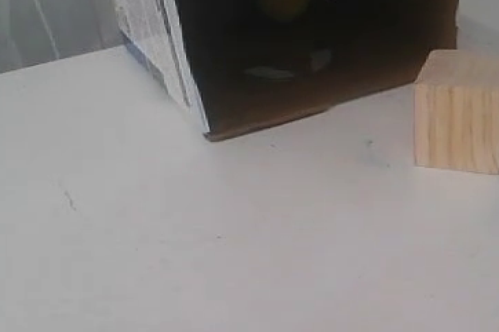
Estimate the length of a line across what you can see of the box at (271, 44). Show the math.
Actual span ≈ 28.9 cm
Endpoints: (127, 44), (455, 44)
Span in pixels = 455 − 127 = 328 px
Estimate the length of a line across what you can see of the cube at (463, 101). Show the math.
Actual span ≈ 8.3 cm
Endpoints: (455, 168), (469, 52)
Span in pixels = √((469 − 455)² + (168 − 52)²) = 117 px
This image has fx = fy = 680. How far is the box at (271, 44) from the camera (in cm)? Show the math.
Distance from the camera = focal length × actual span ÷ span in pixels = 680 × 28.9 ÷ 328 = 59.9 cm
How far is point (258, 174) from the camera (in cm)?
47.0
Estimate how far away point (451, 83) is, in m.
0.436
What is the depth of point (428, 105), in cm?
44.2
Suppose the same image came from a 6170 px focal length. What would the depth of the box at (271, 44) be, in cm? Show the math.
Distance from the camera = focal length × actual span ÷ span in pixels = 6170 × 28.9 ÷ 328 = 543.6 cm
